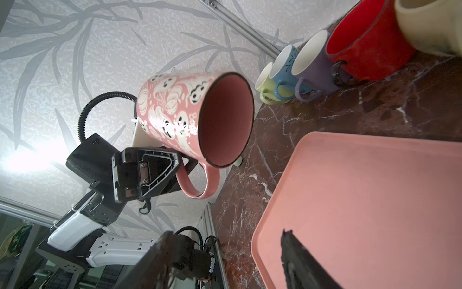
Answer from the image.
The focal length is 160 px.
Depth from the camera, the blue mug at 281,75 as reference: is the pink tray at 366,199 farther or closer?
Closer

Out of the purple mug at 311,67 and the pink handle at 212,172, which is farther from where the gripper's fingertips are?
The purple mug

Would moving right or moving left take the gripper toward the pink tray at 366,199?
Right

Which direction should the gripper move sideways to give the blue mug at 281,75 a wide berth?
Left

